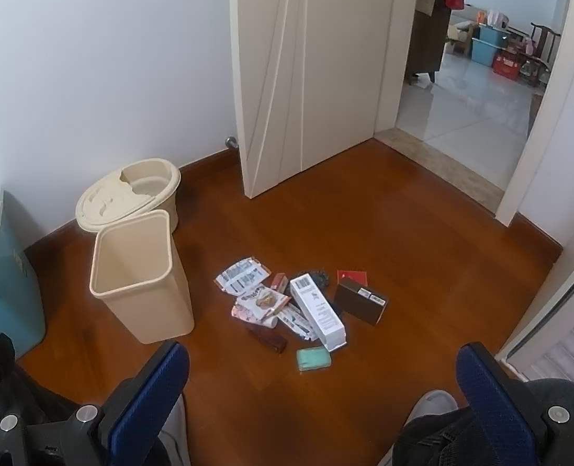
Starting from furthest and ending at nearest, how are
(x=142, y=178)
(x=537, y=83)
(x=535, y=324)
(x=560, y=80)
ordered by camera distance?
(x=537, y=83) → (x=142, y=178) → (x=560, y=80) → (x=535, y=324)

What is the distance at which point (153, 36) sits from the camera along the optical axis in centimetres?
84.3

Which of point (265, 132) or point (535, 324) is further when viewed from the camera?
point (265, 132)

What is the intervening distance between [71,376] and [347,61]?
140.8 cm

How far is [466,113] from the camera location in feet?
6.417

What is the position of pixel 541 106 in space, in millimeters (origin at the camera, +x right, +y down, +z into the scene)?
(809, -433, 746)

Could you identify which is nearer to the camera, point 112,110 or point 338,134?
point 112,110

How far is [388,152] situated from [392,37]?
56.5 cm

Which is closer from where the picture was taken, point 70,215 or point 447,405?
point 447,405

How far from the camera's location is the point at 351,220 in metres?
1.108

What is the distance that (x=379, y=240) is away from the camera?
1.033m

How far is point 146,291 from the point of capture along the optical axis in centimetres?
62.1

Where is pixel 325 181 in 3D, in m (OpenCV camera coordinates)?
(0.153, -0.208, 1.280)

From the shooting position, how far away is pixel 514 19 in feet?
10.112

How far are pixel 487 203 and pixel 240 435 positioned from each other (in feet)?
4.130

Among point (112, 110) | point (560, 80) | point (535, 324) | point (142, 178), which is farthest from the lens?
point (142, 178)

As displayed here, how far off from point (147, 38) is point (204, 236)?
0.701m

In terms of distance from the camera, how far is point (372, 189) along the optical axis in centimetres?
124.0

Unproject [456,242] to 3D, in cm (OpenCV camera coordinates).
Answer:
(59.2, 2.8, 102.3)

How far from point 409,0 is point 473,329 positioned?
1.397 meters

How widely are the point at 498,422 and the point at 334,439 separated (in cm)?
65.9

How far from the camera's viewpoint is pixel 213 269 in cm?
96.0

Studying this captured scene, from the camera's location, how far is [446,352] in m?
0.729
